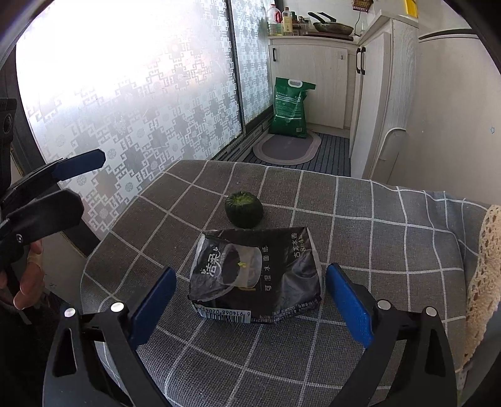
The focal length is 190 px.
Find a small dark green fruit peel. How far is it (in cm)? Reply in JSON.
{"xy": [244, 209], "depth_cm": 13.7}
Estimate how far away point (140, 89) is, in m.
0.394
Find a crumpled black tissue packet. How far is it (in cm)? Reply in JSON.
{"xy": [255, 275], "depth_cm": 9.5}
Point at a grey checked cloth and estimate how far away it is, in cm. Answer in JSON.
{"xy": [360, 219], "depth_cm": 13.1}
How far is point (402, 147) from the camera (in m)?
0.347
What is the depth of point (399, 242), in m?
0.114
